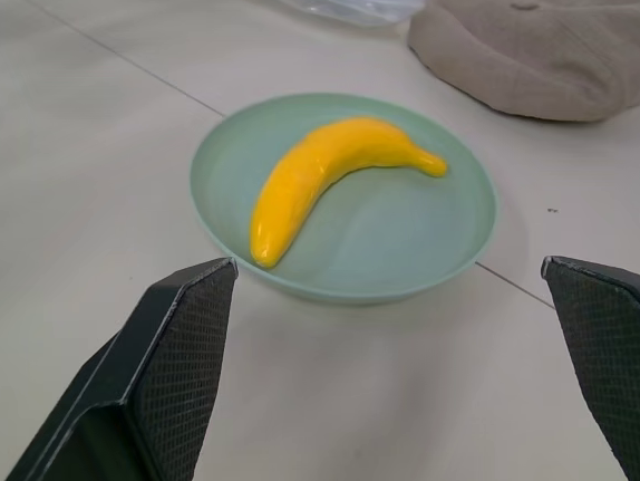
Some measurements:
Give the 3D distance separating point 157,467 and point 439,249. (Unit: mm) Around 220 mm.
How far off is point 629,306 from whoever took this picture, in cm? Roughly 7 cm.
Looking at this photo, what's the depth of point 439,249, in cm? About 26 cm.
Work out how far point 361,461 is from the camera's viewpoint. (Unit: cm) Looks like 18 cm.
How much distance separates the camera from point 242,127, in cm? 31 cm or so.
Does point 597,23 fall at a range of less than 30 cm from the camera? no
